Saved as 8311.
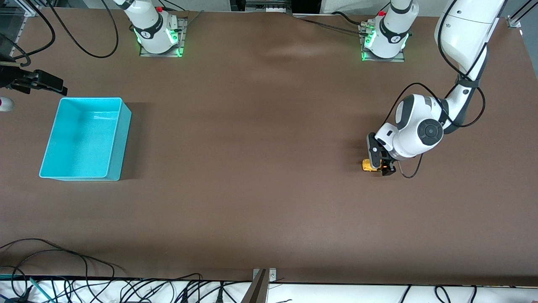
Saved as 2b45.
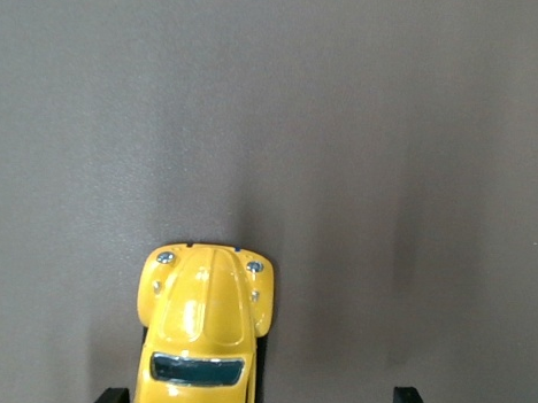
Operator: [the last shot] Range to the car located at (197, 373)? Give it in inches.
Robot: 5.6 inches, roughly.
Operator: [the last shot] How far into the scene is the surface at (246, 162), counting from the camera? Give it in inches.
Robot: The surface at (246, 162) sits about 6.9 inches away.
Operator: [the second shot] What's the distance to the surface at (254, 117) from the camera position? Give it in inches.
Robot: 6.9 inches.
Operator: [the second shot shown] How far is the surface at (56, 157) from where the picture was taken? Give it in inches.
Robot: It's about 6.8 inches away.
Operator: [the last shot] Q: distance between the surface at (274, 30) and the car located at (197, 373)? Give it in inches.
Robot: About 5.1 inches, straight-line.
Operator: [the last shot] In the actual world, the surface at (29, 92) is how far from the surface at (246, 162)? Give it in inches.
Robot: Straight line: 3.3 inches.
